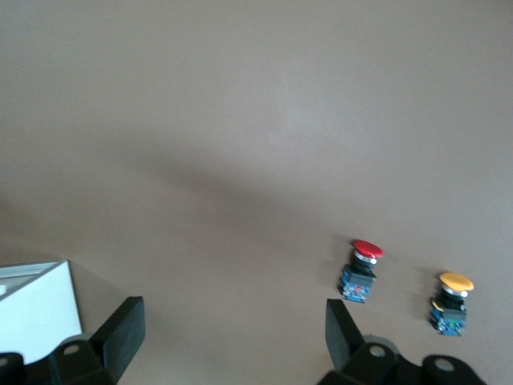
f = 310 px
Estimate how far the red button located at (362, 272) sits to the left or right of the gripper tips. (Unit: inches)
6.0 inches to the right
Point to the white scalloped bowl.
I can't answer that: there isn't a white scalloped bowl in the photo.
